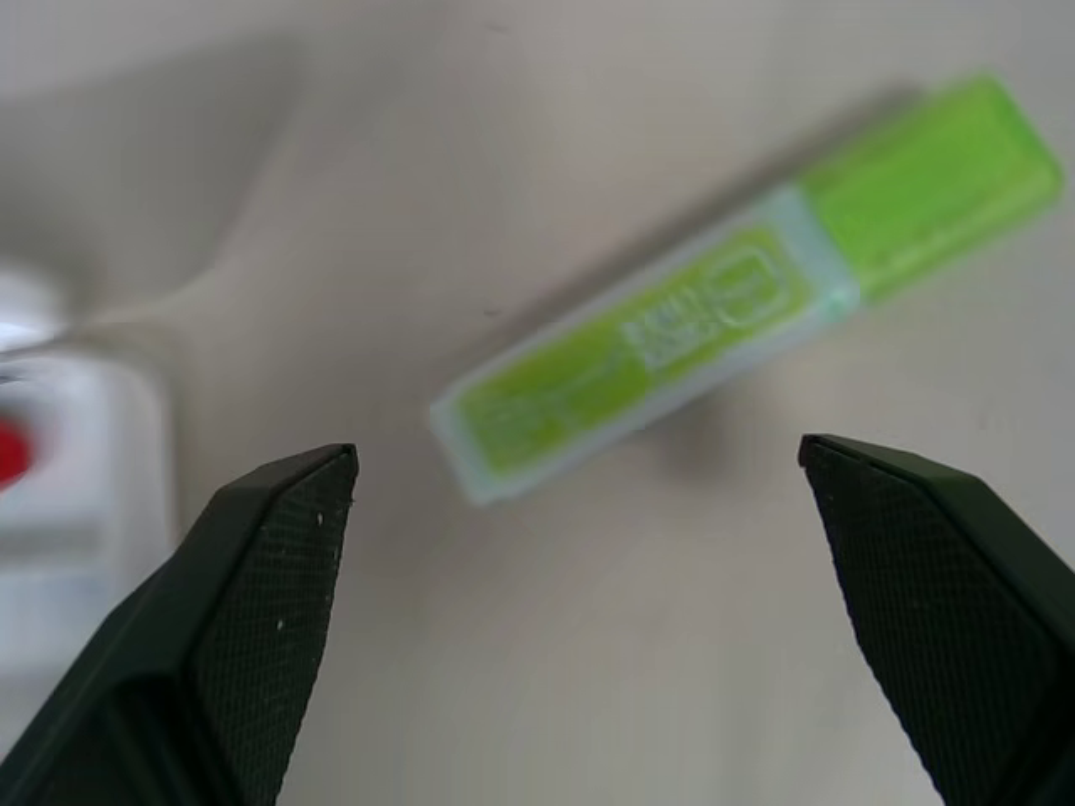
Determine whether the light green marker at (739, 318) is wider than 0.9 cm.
yes

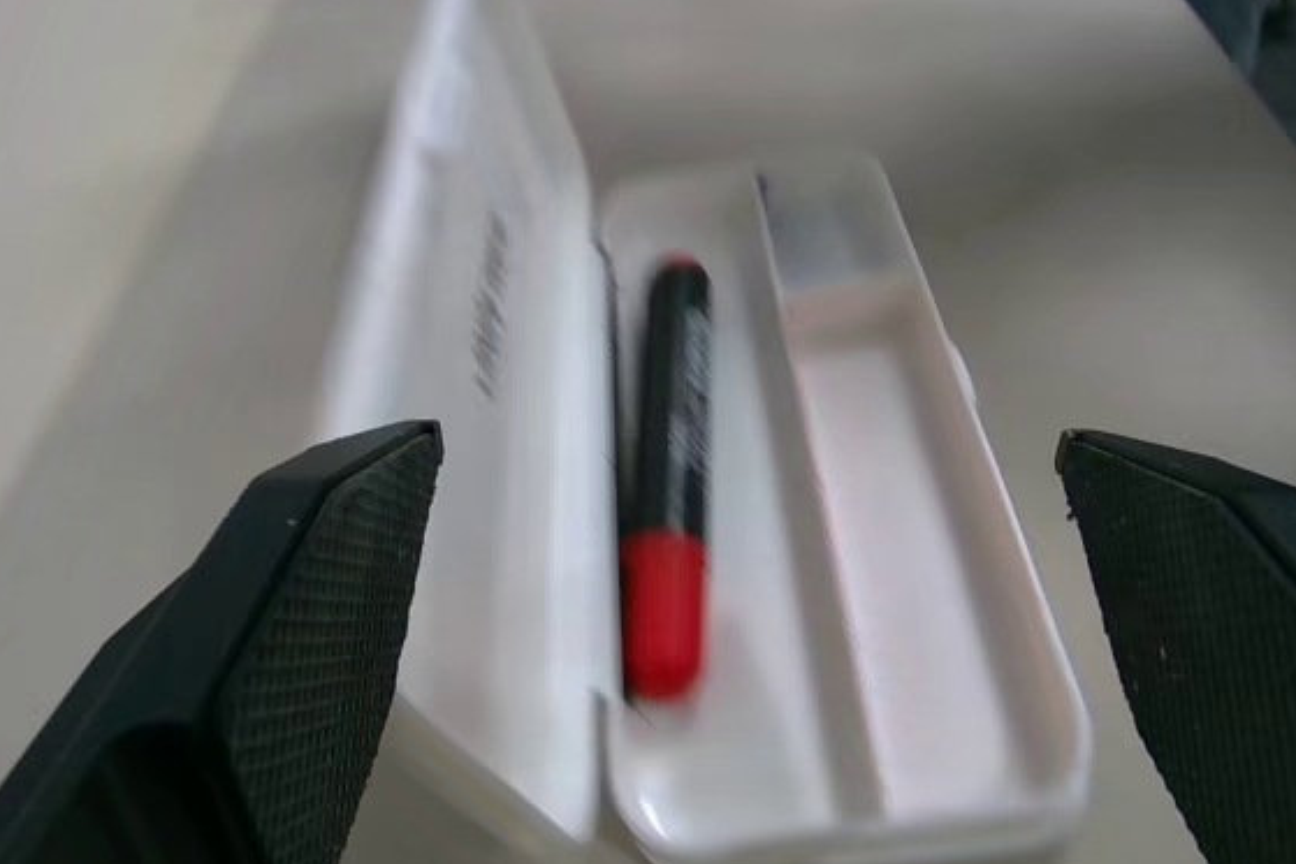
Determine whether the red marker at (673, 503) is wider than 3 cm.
no

